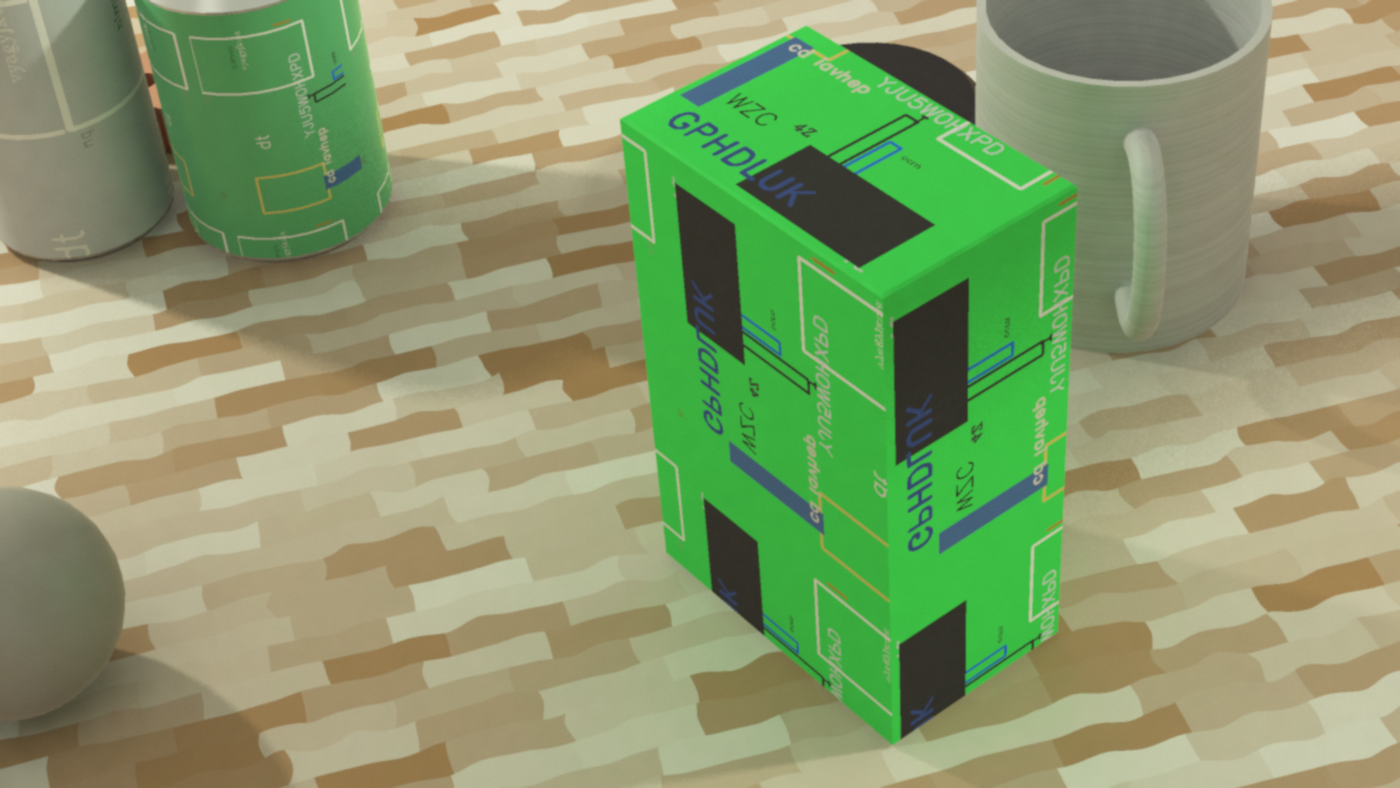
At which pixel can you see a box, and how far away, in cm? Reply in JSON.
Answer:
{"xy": [856, 370], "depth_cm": 58.5}

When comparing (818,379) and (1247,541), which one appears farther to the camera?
(1247,541)

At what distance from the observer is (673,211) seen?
0.623 m

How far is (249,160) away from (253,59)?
41mm

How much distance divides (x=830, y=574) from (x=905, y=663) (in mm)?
31

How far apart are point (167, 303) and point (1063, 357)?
35.5 centimetres

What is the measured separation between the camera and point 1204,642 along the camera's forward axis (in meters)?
0.686

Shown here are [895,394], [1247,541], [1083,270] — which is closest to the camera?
[895,394]

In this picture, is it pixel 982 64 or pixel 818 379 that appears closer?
pixel 818 379

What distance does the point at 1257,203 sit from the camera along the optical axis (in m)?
0.839

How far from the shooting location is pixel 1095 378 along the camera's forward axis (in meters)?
0.775

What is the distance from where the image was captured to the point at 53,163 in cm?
82.7

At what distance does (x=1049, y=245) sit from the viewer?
592mm

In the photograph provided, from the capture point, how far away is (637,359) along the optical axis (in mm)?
798

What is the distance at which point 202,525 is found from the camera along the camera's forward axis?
2.463 ft

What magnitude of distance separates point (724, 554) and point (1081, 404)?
142 millimetres

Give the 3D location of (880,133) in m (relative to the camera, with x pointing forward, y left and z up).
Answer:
(0.609, -0.046, 0.066)

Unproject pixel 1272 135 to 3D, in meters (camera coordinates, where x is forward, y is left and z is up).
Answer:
(0.869, -0.208, 0.094)
